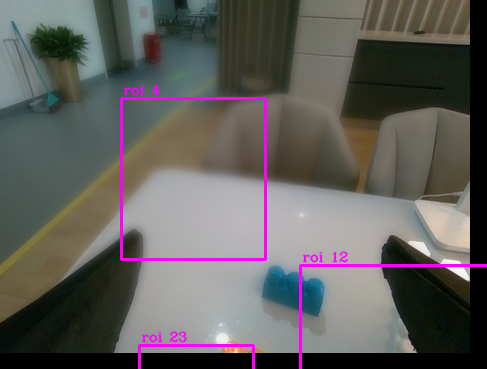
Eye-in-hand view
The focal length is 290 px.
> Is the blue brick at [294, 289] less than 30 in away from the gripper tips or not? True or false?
True
